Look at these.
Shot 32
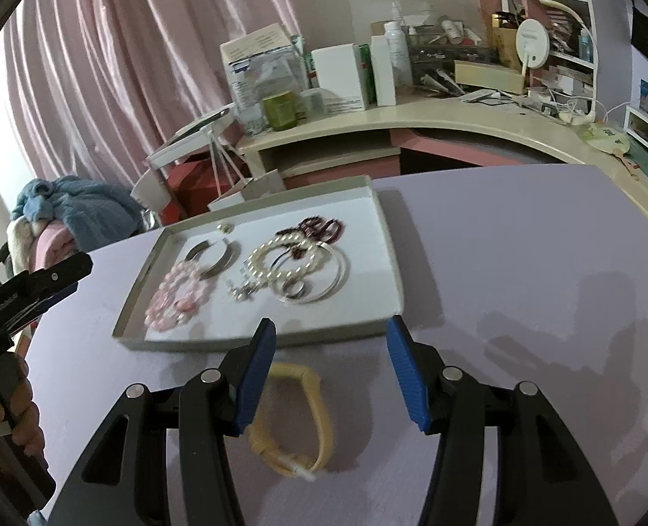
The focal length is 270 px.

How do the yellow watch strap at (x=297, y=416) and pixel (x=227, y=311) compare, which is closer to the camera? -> yellow watch strap at (x=297, y=416)
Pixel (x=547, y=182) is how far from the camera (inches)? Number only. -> 10.1
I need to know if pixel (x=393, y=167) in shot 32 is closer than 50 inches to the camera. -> yes
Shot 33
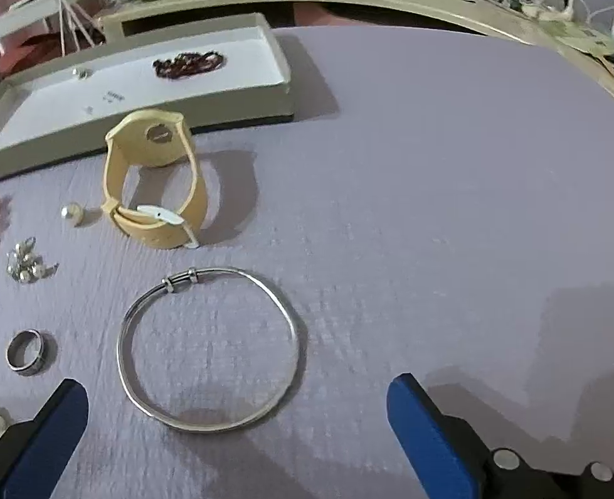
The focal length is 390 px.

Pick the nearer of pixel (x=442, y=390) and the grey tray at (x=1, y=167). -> pixel (x=442, y=390)
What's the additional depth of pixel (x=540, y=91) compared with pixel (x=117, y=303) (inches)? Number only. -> 6.0
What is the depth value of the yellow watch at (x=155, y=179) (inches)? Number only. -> 8.1
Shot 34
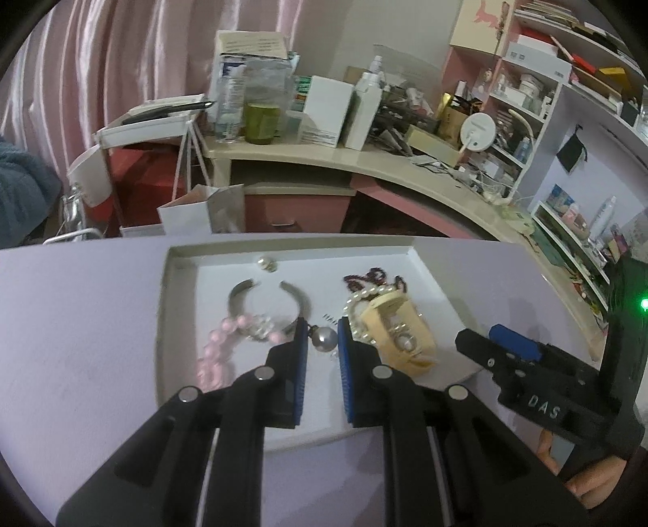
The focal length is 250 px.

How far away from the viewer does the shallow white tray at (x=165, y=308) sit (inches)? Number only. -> 6.8
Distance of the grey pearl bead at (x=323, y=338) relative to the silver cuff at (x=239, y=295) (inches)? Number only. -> 5.0
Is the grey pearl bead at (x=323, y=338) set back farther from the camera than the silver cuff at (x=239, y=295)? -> no
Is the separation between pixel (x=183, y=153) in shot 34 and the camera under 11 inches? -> no
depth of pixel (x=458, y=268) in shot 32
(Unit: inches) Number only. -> 8.4
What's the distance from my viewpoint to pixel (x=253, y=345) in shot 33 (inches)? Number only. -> 5.6
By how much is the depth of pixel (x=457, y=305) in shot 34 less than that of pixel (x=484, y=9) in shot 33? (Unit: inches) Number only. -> 11.8
